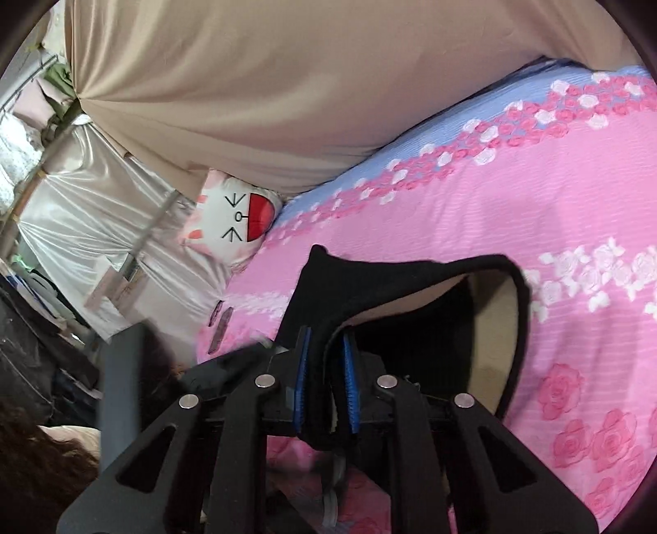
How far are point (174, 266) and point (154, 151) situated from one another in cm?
50.8

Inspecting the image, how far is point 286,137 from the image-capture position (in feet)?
1.81

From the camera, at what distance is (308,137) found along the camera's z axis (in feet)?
1.76

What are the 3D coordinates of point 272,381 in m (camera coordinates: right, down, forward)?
(-0.018, 0.038, 0.076)

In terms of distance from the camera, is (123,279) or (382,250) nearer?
(382,250)

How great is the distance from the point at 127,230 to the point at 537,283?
119.6 cm

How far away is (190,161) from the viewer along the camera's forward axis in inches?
32.83

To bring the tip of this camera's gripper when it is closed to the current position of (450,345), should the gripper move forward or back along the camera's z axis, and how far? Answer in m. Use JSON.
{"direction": "forward", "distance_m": 0.055}

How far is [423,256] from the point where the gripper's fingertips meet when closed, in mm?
199

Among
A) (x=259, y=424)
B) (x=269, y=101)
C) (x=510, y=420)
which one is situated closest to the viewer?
(x=259, y=424)

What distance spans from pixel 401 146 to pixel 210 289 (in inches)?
37.42

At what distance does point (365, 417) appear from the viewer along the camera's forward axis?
0.07 meters

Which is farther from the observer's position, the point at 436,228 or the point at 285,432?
the point at 436,228

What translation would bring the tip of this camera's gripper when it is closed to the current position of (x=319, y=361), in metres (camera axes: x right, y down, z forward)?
(-0.005, 0.002, -0.032)

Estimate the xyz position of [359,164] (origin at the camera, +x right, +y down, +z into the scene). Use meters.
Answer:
(0.084, -0.275, 0.640)

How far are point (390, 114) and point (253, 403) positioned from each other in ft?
1.66

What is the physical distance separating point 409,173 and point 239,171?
64.2cm

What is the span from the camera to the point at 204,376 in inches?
5.82

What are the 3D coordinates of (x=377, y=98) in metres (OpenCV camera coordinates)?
(0.089, -0.305, 0.379)

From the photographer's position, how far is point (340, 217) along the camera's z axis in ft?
1.77

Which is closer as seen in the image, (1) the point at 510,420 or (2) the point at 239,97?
(1) the point at 510,420

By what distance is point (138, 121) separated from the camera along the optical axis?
1.958 ft

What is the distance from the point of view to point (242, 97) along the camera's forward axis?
17.51 inches

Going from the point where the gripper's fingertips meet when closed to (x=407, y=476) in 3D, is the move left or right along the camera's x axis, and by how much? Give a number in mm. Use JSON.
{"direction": "right", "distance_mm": 17}

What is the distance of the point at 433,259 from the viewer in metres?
0.27

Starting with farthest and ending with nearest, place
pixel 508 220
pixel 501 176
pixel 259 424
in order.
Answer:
1. pixel 501 176
2. pixel 508 220
3. pixel 259 424

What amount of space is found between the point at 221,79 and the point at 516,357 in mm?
645
